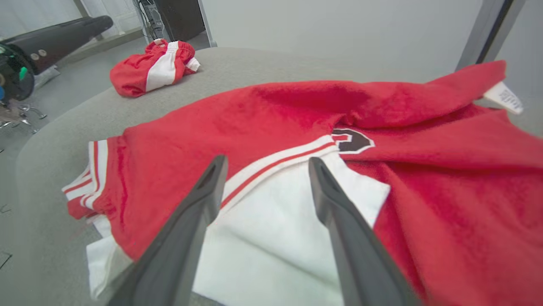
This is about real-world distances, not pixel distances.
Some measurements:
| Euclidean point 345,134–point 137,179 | 7.0 inches. |
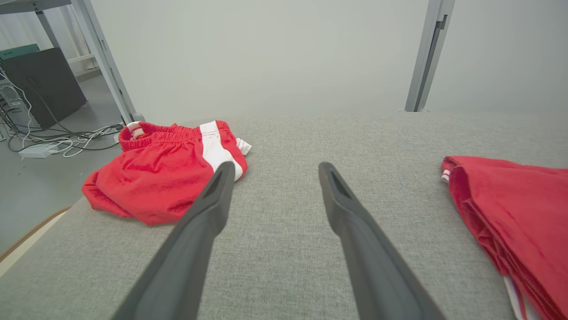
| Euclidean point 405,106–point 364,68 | 7.2 inches. |
